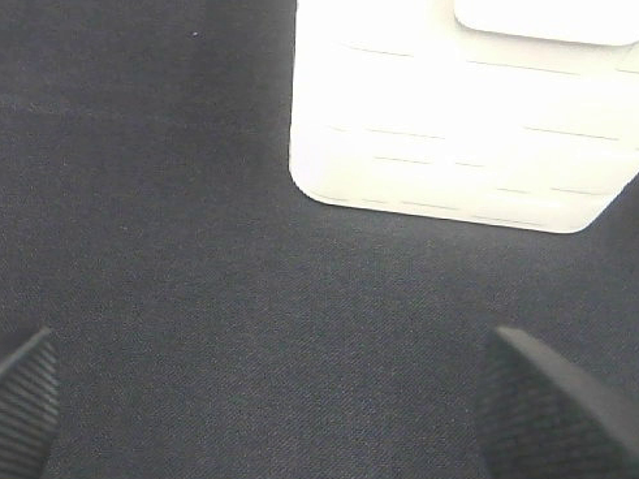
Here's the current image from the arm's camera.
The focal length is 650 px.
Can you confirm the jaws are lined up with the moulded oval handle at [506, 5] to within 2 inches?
No
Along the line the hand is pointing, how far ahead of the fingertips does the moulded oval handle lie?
8.0 inches
